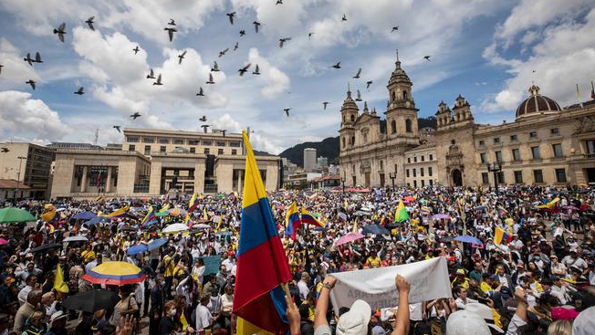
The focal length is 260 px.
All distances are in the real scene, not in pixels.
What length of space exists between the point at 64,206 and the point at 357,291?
3602cm

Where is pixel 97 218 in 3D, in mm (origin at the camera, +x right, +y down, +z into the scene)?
(-11356, 2906, 14672)

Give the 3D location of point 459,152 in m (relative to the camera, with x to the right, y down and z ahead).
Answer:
(30.68, -2.73, 49.69)

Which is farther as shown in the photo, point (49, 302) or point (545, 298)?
point (49, 302)

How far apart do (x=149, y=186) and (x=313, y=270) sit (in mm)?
57402

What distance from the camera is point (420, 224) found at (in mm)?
17307

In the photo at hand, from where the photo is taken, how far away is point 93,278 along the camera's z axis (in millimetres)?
5416

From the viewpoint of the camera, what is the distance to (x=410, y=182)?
201ft

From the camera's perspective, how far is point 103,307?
177 inches

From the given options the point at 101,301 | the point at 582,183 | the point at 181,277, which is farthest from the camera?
the point at 582,183

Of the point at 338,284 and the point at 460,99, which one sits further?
the point at 460,99

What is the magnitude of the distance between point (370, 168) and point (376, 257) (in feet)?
216

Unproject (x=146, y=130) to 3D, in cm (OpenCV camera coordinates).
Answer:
(-4287, -1031, 7379)

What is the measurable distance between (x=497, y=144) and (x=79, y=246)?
55872 mm

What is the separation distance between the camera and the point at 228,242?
1352 cm

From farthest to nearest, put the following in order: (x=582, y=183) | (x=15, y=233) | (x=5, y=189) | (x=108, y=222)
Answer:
(x=5, y=189), (x=582, y=183), (x=108, y=222), (x=15, y=233)

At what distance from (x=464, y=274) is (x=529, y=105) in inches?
2231

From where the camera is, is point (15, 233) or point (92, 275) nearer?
point (92, 275)

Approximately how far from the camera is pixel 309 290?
690cm

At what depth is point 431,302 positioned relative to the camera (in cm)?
500

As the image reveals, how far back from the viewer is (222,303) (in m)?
5.81

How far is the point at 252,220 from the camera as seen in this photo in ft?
10.4

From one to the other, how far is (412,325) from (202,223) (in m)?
14.6
